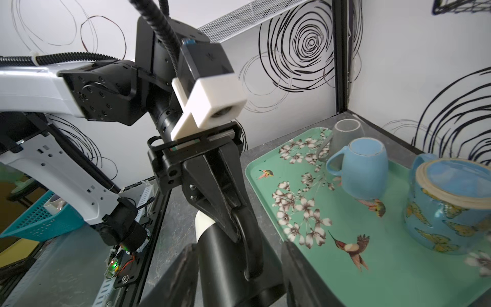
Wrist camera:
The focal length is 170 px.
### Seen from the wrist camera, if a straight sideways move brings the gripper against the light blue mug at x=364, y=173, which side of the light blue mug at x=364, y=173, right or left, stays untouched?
Right

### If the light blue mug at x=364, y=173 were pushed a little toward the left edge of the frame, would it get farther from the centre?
No

